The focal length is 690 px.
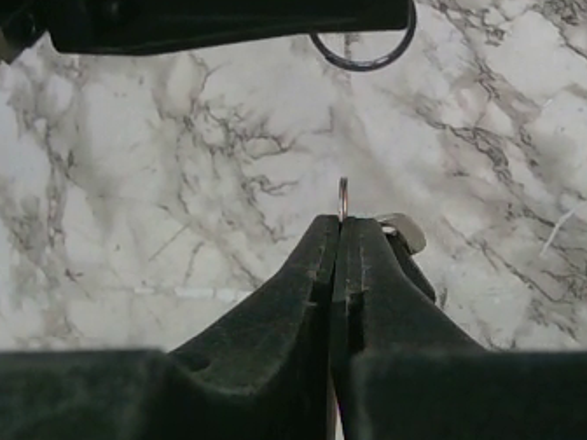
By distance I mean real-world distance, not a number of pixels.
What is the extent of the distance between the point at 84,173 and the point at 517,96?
0.920ft

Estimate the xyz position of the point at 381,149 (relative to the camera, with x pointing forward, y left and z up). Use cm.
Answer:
(36.3, -4.7, 3.8)

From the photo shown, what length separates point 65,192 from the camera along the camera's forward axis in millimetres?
464

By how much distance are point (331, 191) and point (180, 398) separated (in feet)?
1.093

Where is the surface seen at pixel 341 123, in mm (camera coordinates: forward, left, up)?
(383, -27, 54)

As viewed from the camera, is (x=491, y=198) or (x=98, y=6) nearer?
(x=98, y=6)

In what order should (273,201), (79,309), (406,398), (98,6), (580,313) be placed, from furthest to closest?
(79,309) > (273,201) > (580,313) > (98,6) > (406,398)

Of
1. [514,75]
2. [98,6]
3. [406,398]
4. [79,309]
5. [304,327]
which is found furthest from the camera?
[79,309]

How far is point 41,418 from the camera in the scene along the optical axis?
0.036 meters

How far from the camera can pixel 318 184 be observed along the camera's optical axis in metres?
0.372

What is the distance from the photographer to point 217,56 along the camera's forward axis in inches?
17.89

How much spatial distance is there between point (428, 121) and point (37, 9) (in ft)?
0.772

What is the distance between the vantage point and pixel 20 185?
48.8 centimetres

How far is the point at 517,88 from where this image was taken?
0.339 meters

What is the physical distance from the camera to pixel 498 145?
0.331 meters

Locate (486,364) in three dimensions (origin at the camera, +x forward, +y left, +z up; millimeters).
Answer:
(35, -10, -7)

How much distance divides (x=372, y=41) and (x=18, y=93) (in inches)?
11.44

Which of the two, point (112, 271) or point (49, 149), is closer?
point (112, 271)

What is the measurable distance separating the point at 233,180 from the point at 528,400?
372 mm

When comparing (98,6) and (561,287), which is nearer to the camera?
(98,6)

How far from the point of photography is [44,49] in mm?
551

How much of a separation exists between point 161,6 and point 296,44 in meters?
0.266

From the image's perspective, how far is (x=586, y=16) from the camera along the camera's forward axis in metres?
0.338
